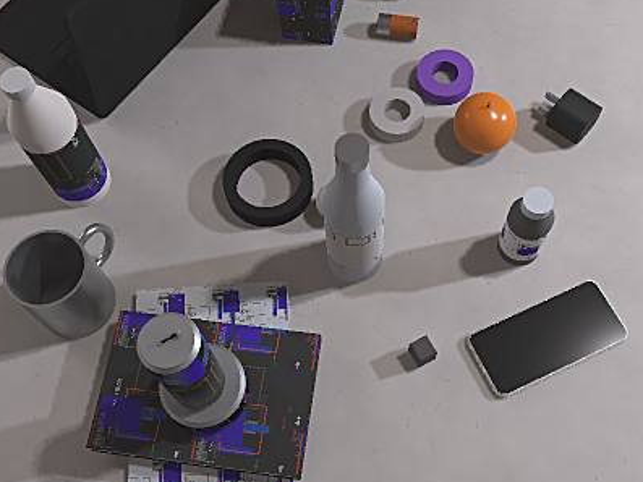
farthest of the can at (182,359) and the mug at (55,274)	The mug.
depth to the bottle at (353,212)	73.9 cm.
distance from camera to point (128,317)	84.1 cm.
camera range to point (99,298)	83.4 cm.
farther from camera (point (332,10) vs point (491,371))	Point (332,10).
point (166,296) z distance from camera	87.0 cm.
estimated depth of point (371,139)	95.3 cm.
